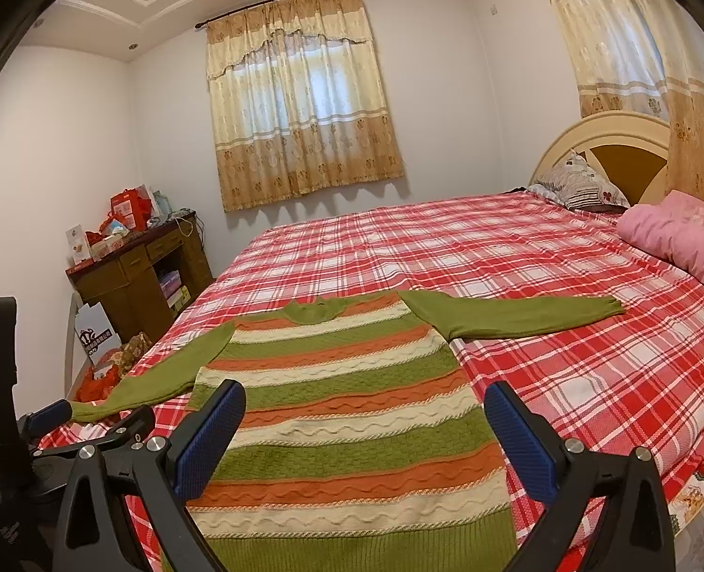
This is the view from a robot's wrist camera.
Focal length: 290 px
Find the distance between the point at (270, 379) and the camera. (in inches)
15.8 in

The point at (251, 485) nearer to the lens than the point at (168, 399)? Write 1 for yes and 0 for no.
1

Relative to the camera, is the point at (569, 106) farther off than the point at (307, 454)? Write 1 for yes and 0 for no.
1

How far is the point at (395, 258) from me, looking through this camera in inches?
30.5 in

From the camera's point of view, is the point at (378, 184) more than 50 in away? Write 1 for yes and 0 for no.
1

